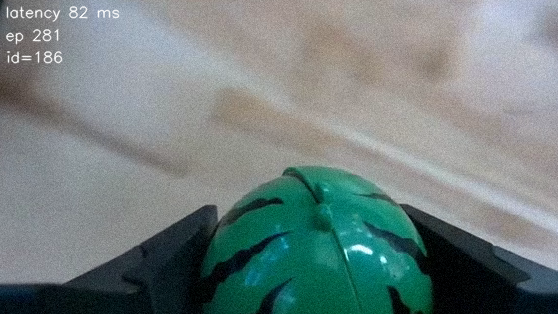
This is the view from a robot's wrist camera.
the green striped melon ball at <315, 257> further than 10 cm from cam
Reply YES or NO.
NO

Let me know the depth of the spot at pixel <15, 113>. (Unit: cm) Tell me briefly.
12.0 cm or so.

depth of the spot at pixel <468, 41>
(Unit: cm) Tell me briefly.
I'd estimate 15.8 cm.

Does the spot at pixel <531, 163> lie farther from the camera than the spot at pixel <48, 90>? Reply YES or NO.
YES

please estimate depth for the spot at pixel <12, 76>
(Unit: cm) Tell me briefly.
11.9 cm from the camera.

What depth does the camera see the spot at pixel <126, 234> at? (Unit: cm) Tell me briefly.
Maybe 13.5 cm.

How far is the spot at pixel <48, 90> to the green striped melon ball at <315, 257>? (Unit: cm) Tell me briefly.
Estimated: 12.0 cm.

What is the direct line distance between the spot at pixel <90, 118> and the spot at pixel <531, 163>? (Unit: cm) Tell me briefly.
Around 22.3 cm, point to point.

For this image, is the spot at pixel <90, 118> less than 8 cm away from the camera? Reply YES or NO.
NO

